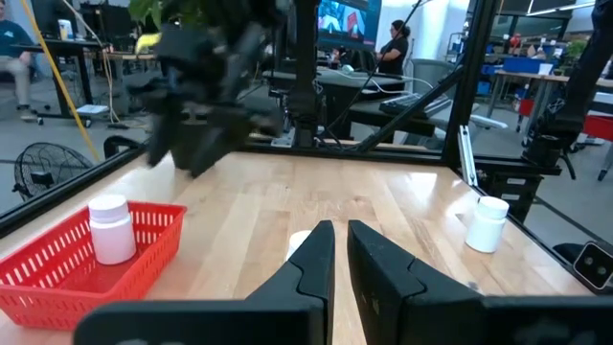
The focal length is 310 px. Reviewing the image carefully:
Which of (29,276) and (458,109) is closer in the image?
(29,276)

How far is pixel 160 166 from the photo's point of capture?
24.76 inches

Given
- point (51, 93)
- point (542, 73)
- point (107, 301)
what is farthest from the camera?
point (51, 93)

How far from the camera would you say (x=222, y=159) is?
694 mm

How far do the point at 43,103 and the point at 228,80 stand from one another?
4625 mm

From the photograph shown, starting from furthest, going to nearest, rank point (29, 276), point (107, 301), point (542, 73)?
point (542, 73) > point (29, 276) > point (107, 301)

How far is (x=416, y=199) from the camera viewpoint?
57.0 cm

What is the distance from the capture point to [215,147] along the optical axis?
326 millimetres

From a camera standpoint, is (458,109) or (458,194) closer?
(458,194)

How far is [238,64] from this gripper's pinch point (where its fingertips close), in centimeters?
28.2

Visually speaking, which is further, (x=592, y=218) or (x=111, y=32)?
(x=111, y=32)

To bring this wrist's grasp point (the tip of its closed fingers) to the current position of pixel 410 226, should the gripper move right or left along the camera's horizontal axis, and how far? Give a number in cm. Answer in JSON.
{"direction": "right", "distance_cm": 14.6}

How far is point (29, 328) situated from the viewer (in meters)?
0.267

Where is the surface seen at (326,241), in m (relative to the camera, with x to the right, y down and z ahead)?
(0.005, 0.018, 0.086)

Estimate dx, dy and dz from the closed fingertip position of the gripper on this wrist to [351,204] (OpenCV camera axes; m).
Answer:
(0.062, 0.030, 0.425)

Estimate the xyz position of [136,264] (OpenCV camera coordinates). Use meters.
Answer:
(-0.155, 0.079, 0.276)

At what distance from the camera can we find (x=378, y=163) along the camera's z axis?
74.7 cm

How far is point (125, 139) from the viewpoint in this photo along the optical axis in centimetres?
66.9

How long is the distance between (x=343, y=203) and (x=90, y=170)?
452mm

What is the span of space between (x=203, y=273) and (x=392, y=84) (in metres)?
1.178

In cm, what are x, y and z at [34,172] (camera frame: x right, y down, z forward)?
(-129.1, -1.4, 143.9)

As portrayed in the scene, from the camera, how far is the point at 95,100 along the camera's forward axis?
11.664 feet

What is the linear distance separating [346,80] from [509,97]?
3873 millimetres

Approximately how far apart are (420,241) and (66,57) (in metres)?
4.223

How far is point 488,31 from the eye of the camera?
2.143 feet

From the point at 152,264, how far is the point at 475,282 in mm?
361

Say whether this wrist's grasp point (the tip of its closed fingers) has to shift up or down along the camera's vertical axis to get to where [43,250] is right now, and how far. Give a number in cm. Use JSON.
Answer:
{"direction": "down", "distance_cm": 5.0}
